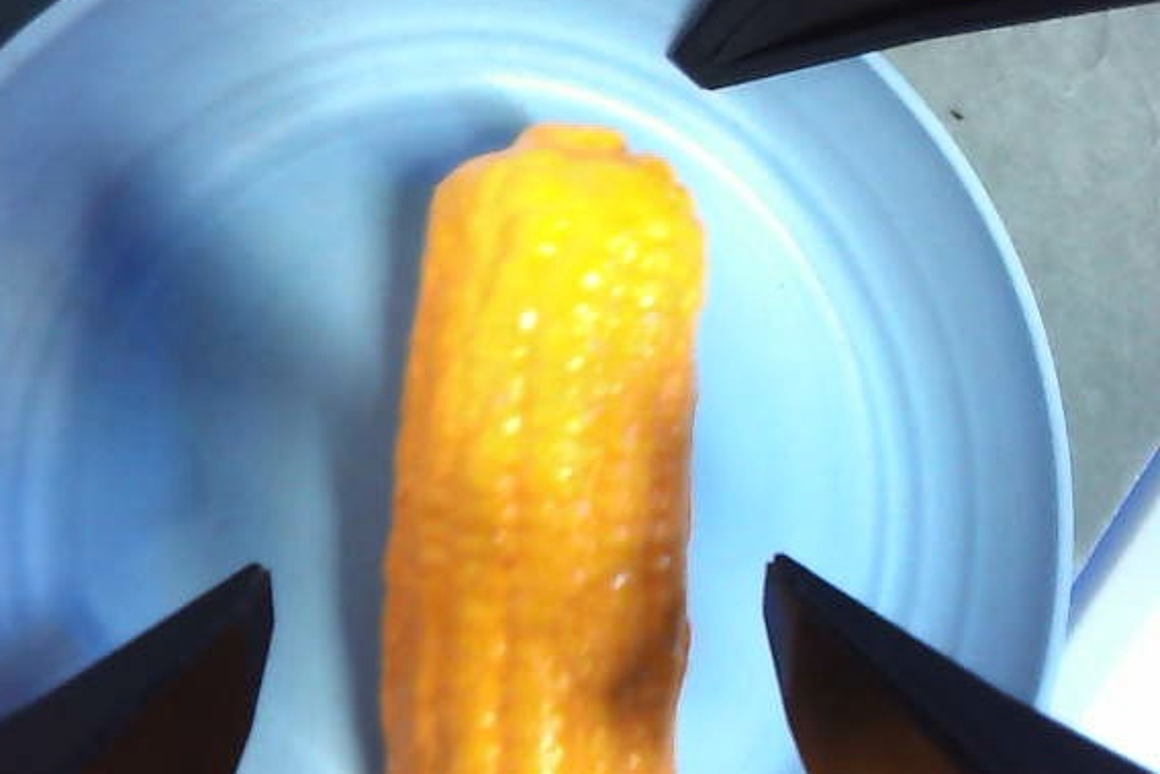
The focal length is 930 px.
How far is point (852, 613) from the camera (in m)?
0.103
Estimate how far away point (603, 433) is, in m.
0.155
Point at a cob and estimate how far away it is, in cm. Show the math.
Location: (538, 527)
Endpoints: (394, 483), (690, 497)
Size in pixels = √((690 − 394)² + (497 − 483)²) = 296 px
True size ≈ 5.3 cm
Depth = focal length × true size / size in pixels = 930 × 5.3 / 296 = 16.7 cm
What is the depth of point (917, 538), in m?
0.204
